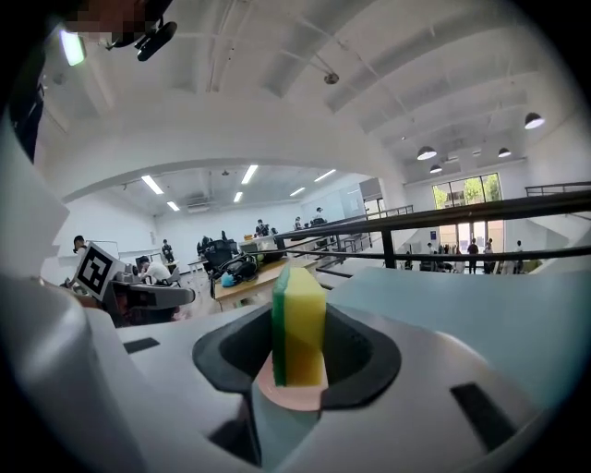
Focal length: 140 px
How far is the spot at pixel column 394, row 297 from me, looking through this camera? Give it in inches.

16.4 in

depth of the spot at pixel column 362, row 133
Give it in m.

3.523 m

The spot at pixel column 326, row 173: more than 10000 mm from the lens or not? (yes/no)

no

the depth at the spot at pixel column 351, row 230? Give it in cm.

92.3 cm

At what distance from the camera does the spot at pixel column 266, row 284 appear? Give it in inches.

36.0 in

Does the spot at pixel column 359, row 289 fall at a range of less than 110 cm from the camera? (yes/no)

yes

